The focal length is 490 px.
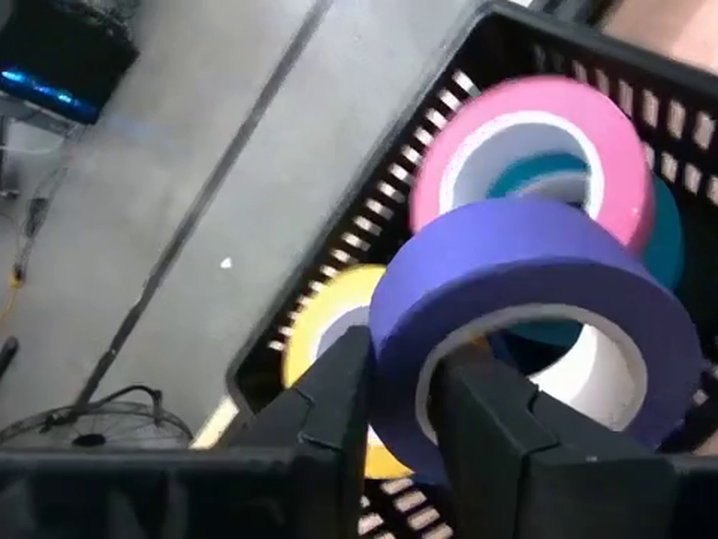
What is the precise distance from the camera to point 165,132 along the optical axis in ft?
6.591

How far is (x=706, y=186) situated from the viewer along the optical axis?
0.428 ft

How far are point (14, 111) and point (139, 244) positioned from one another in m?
1.125

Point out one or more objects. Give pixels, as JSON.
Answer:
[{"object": "purple tape roll", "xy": [528, 324]}, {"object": "black bin", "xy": [709, 122]}]

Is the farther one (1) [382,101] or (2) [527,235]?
(1) [382,101]

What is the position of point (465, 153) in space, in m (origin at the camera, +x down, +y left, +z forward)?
(-0.032, -0.030, 0.135)

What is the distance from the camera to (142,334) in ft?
6.024

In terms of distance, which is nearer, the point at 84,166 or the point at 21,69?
the point at 21,69

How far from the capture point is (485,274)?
0.267 feet

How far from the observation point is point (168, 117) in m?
2.024

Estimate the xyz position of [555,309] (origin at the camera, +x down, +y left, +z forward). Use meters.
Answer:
(0.007, -0.035, 0.085)

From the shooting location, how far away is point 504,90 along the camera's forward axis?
13.2 centimetres

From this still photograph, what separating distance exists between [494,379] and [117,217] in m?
2.328

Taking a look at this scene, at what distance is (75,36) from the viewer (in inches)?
86.38

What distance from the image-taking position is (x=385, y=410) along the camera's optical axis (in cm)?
9.4

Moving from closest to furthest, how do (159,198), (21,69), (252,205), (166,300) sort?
(252,205)
(166,300)
(159,198)
(21,69)

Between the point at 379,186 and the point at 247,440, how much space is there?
0.106m

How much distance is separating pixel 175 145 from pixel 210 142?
0.231 m
